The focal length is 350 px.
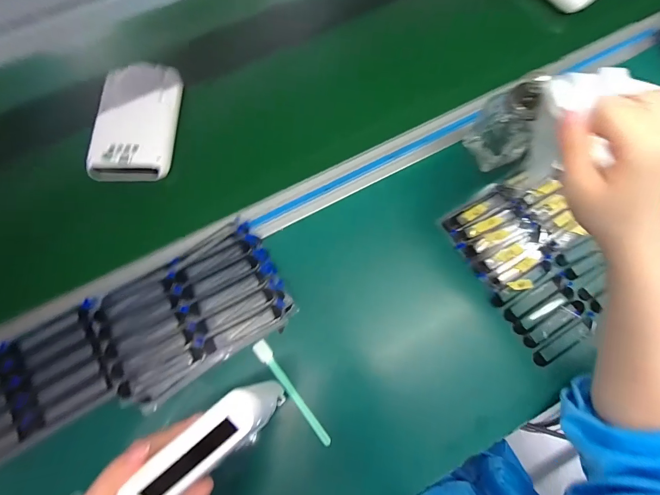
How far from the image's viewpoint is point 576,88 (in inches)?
9.56

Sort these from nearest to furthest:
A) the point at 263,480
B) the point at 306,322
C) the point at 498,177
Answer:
the point at 263,480 < the point at 498,177 < the point at 306,322

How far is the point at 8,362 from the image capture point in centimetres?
33.2

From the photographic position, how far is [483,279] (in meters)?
0.382

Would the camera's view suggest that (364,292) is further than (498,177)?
Yes

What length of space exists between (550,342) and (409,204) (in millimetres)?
228

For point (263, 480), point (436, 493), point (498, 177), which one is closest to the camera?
point (436, 493)

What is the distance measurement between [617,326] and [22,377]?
1.725 ft

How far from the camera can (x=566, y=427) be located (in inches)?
12.09

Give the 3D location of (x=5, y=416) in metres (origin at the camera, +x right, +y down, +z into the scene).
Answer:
(-0.298, 0.155, 0.317)

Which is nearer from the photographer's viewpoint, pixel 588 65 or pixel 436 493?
pixel 436 493

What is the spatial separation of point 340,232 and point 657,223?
319 mm

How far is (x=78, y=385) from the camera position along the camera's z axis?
33.1 cm

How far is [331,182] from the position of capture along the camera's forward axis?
0.426m

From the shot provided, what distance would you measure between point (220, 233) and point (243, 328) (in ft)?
0.354

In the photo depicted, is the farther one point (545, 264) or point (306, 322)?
point (306, 322)

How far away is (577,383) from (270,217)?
35.5cm

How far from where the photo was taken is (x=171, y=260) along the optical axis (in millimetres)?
362

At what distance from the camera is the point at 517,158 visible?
40.4 centimetres

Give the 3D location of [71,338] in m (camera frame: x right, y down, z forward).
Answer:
(-0.255, 0.090, 0.340)

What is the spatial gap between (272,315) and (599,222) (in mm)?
280

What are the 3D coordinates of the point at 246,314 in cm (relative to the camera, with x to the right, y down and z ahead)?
(-8.2, 6.5, 33.8)

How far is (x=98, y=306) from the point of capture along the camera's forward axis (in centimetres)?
34.3
